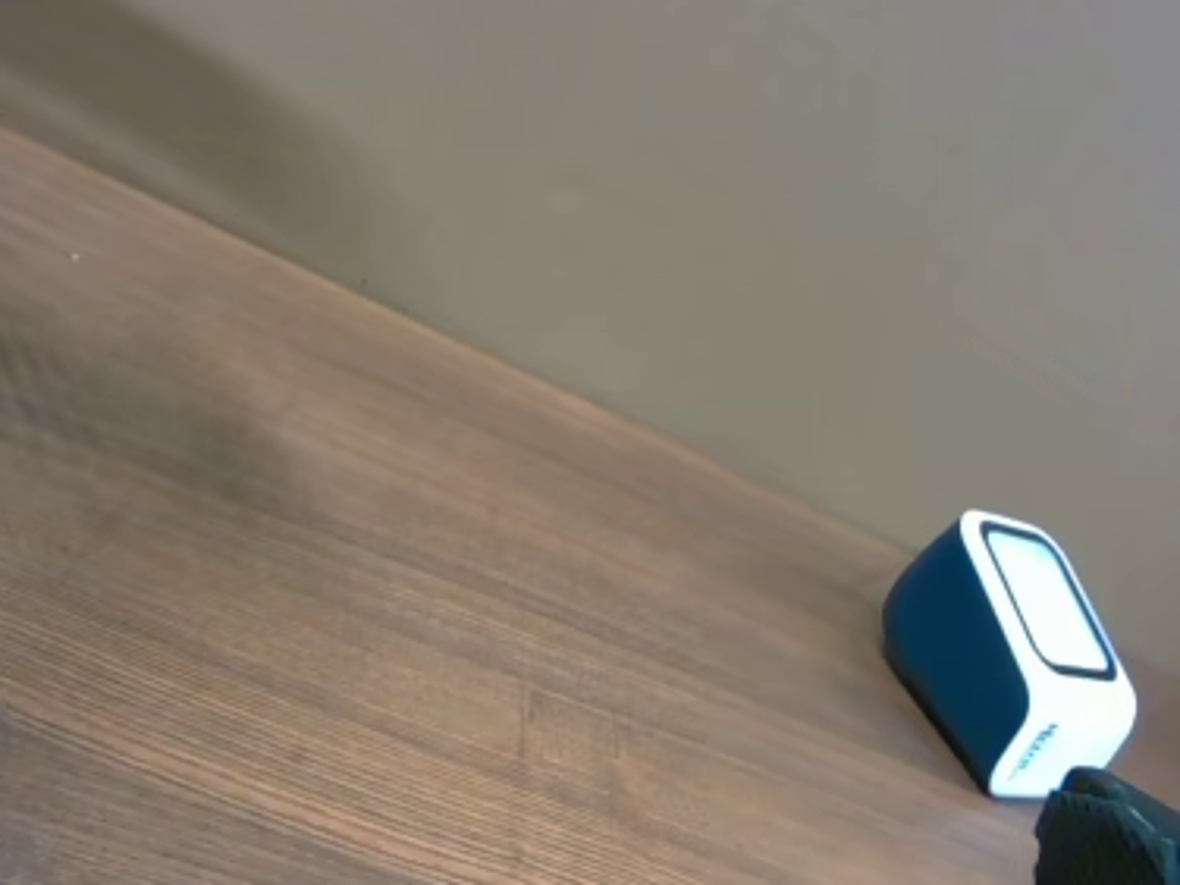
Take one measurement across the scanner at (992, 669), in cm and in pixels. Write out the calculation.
Physical span ≈ 10.0 cm
Opposite edges: (930, 716), (1087, 600)
Span in the image = √((1087 - 930)² + (716 - 600)²) = 195 px
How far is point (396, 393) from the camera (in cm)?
52.8
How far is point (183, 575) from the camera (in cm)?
35.1
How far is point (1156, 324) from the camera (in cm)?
60.2
